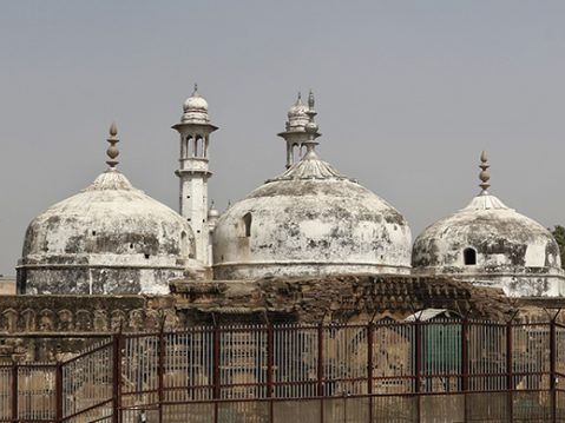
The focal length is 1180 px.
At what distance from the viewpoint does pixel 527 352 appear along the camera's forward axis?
15824 mm

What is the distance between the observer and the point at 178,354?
15656mm

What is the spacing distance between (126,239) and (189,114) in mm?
6838

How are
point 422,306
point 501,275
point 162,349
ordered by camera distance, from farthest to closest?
point 501,275
point 422,306
point 162,349

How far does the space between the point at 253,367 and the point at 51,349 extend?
8876 millimetres

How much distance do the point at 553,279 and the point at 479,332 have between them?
14.4 m

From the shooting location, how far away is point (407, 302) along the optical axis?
2293 centimetres

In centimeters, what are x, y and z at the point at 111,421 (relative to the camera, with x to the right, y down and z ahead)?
(-206, 252, 1419)

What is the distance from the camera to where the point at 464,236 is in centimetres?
2966

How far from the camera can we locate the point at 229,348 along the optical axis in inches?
612

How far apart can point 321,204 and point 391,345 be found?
9557mm

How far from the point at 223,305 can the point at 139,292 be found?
3314 millimetres

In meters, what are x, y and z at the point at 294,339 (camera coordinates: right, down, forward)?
(0.15, 1.65, 15.22)

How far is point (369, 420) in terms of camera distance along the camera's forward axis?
1464 centimetres

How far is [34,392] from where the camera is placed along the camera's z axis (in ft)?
48.1

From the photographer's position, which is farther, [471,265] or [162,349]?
[471,265]

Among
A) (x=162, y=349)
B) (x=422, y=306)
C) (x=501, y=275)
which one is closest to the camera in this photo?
(x=162, y=349)

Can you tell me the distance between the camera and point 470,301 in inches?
916

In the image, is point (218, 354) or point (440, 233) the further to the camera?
point (440, 233)

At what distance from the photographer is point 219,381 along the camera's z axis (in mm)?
14457

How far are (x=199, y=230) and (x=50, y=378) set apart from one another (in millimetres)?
15129

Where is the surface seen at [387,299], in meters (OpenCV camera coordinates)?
(2.01, 1.69, 22.68)

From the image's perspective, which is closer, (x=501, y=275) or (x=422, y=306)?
(x=422, y=306)
